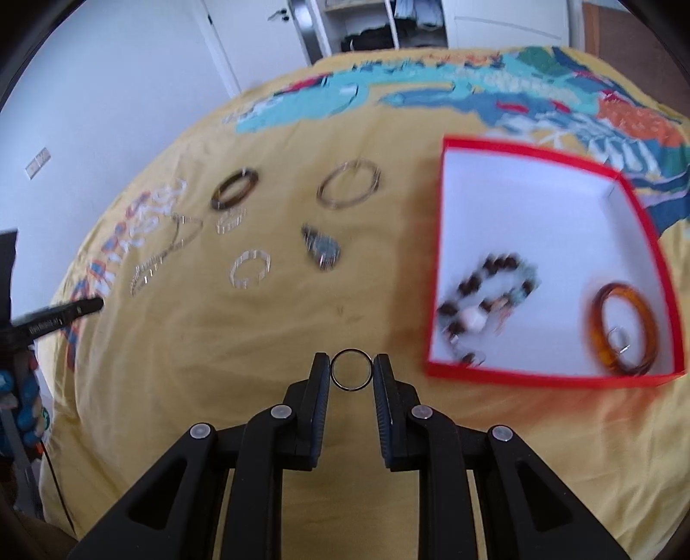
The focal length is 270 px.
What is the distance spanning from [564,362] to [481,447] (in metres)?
0.111

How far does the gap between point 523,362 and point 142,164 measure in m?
2.048

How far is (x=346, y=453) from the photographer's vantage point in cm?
12.8

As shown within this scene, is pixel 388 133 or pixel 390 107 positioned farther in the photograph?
pixel 390 107

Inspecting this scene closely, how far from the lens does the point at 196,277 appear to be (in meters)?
0.232

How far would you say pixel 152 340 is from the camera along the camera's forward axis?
0.199 meters

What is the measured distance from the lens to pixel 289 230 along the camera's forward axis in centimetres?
24.1

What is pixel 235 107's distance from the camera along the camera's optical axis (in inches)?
27.38

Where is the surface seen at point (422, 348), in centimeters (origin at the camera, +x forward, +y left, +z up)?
(15.4, -4.3, -3.3)

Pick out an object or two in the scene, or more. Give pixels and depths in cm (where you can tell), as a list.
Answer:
- red box (535, 379): 10.8 cm
- amber bangle (623, 332)
- yellow bedspread (216, 366): 17.4 cm
- beaded bracelet (487, 297)

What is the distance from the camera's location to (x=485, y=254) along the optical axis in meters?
0.175

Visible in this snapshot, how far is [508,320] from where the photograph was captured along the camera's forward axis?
0.147m

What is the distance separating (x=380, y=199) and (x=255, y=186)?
16.7cm

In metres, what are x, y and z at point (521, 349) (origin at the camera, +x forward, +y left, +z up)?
(0.137, -0.104, -0.034)

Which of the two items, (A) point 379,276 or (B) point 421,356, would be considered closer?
(B) point 421,356

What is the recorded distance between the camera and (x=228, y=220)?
0.276 m

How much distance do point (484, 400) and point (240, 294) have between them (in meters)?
0.194

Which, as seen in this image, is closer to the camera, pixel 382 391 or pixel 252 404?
pixel 382 391
